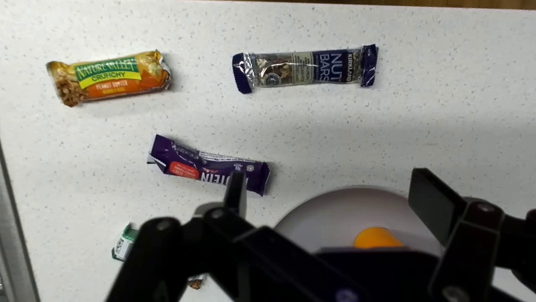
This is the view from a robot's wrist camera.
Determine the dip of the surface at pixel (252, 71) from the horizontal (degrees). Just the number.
17

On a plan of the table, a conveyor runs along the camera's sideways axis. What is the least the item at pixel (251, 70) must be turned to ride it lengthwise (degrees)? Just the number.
4

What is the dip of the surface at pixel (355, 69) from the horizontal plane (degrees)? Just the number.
11

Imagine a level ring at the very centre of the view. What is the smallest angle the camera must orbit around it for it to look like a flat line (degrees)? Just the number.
72

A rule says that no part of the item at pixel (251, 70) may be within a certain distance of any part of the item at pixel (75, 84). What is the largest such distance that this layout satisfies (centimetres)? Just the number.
6.9

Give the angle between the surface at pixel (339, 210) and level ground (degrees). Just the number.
3

